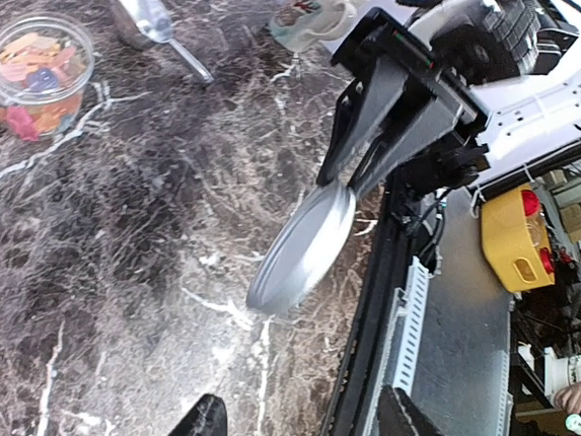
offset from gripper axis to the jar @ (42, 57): left: 192 millimeters / up: 122 millimeters
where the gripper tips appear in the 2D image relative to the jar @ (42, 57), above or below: below
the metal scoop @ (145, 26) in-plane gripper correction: left: 146 millimeters / up: 146 millimeters
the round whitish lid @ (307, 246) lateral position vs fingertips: right: 2 millimeters
